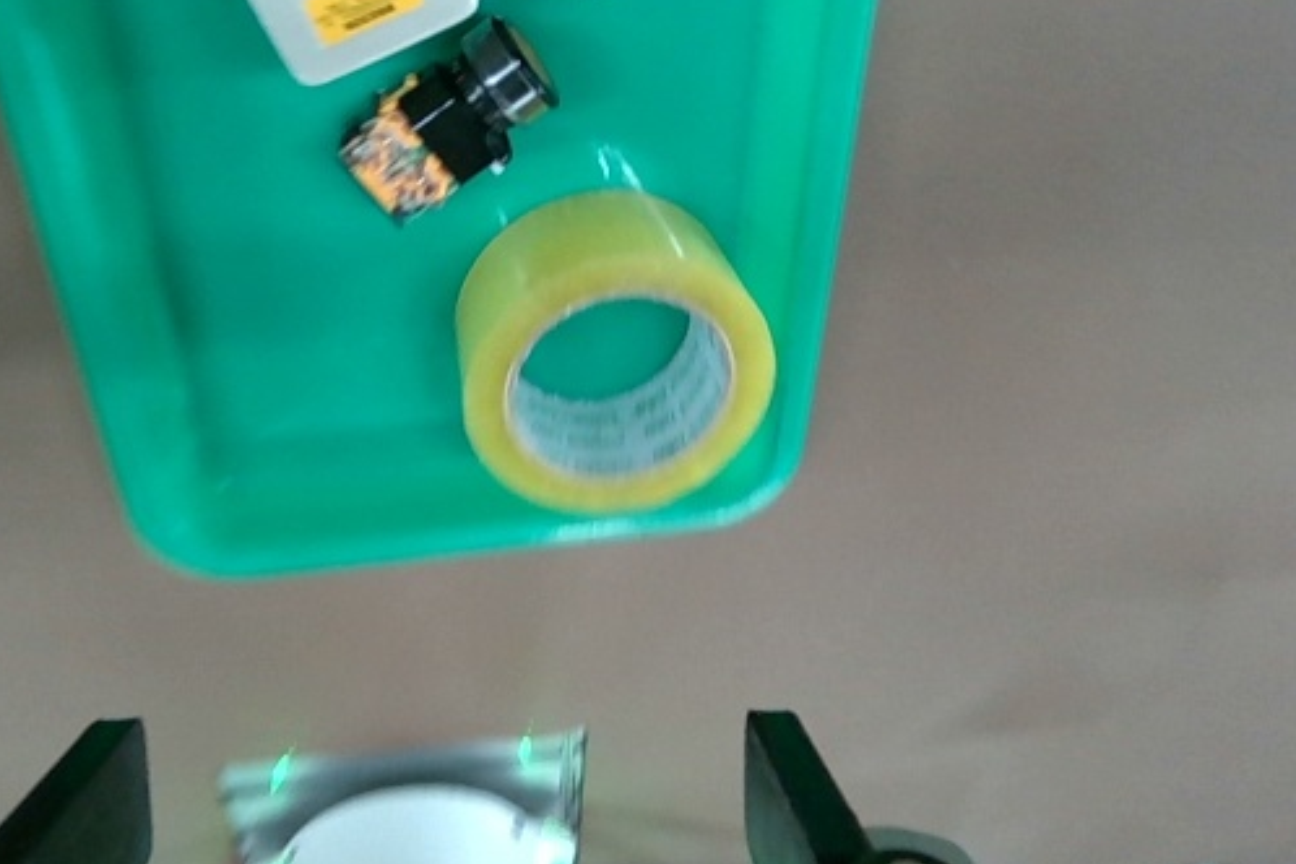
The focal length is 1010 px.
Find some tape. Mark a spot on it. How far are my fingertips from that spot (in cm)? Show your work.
Where the fingertips would meet: at (452, 733), depth ≈ 16.4 cm
Tape: at (625, 451), depth ≈ 38.6 cm
Ahead = object depth - fingertip depth = 38.6 - 16.4 = 22.2 cm
Right of the fingertips ≈ 5.2 cm
Down from the fingertips ≈ -2.4 cm
Total distance = √(ahead² + right² + down²) = √(22.2² + 5.2² + (-2.4)²) = 22.9 cm
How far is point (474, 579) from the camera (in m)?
0.461
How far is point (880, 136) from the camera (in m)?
0.366
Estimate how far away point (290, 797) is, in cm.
53.3
